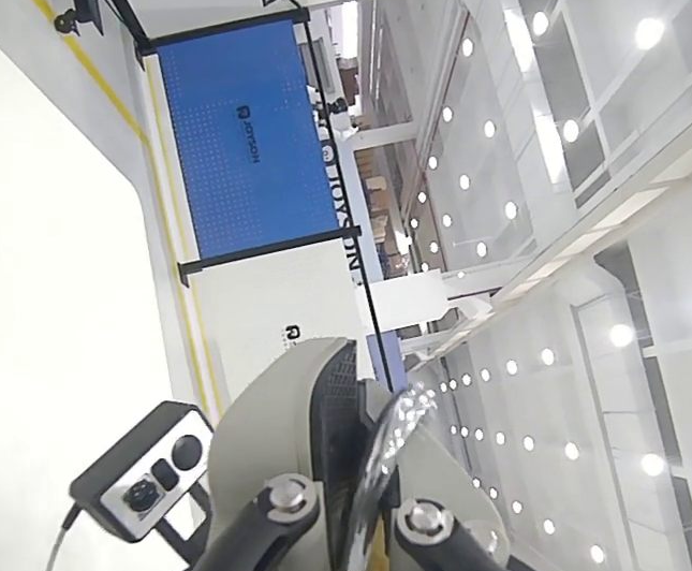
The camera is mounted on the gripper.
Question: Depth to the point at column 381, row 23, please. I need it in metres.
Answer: Approximately 7.468 metres.

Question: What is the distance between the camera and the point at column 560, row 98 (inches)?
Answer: Approximately 225.9 inches.

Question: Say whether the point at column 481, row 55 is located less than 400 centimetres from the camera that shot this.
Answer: No.

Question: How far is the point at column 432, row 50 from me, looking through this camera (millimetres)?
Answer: Approximately 6923 millimetres.

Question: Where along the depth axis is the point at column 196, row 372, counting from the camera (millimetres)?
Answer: Approximately 2541 millimetres.

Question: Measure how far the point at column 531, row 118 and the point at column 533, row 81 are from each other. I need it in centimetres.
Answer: Approximately 37.2 centimetres.

